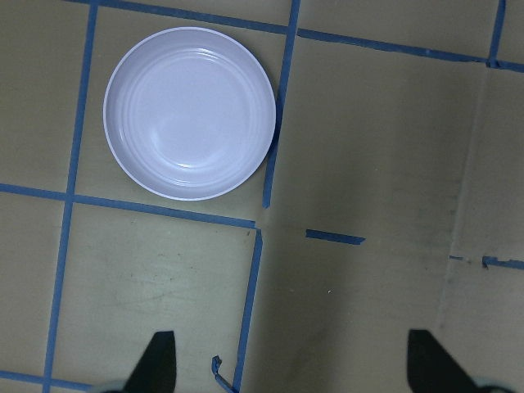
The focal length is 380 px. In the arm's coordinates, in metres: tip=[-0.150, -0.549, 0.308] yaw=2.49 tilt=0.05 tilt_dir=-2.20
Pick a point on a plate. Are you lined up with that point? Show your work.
Plate: pixel (190, 98)
Spot straight below the gripper: (274, 230)
Gap right in the image: about -0.102 m
Gap up in the image: about 0.163 m
Image right, in the arm's axes = (cos(yaw), sin(yaw)) = (cos(2.49), sin(2.49)) = (-0.795, 0.606)
Image up, in the arm's axes = (-sin(yaw), cos(yaw)) = (-0.606, -0.795)
Move = gap right * image right + gap up * image up = -0.102 * (-0.795, 0.606) + 0.163 * (-0.606, -0.795) = (-0.018, -0.191) m
Goal = tip + move = (-0.150, -0.549) + (-0.018, -0.191) = (-0.168, -0.740) m
Distance to move = sqrt((-0.018)^2 + (-0.191)^2) = 0.192 m
Lined up (within 0.02 m)? 0.192 >= 0.02, so no
